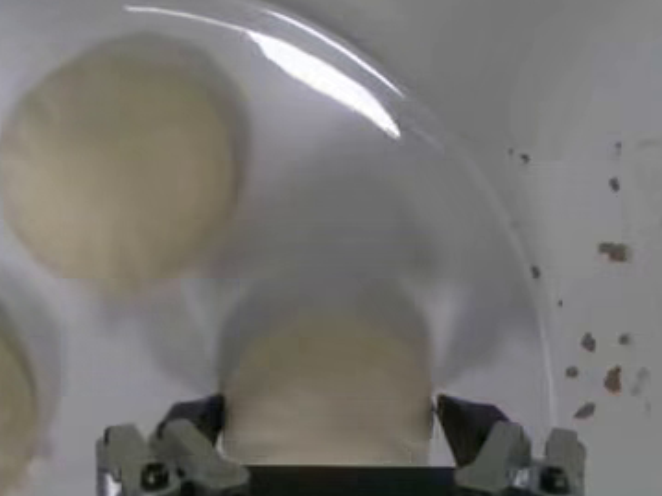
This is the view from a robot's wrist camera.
I'm trying to figure out how much farther back the spot at pixel (x=592, y=187) is than the spot at pixel (x=248, y=153). Any idea?
(A) 0.035 metres (B) 0.022 metres
-> (A)
I'm trying to figure out how much farther back the spot at pixel (x=583, y=351) is than the spot at pixel (x=152, y=284). Any idea?
(A) 0.009 metres (B) 0.036 metres (C) 0.018 metres (D) 0.005 metres
-> (B)
I'm trying to figure out how much farther back the spot at pixel (x=659, y=294) is than the spot at pixel (x=214, y=343). Any idea?
(A) 0.043 metres (B) 0.082 metres
-> (A)
If I'm looking through this camera, how far away is the spot at pixel (x=565, y=373)?
(A) 1.060 metres (B) 0.256 metres (C) 0.660 metres (D) 0.411 metres
-> (B)
Judging from the image, how far is the spot at pixel (x=659, y=294) from the spot at pixel (x=152, y=284)?
(A) 0.215 metres (B) 0.362 metres
-> (A)
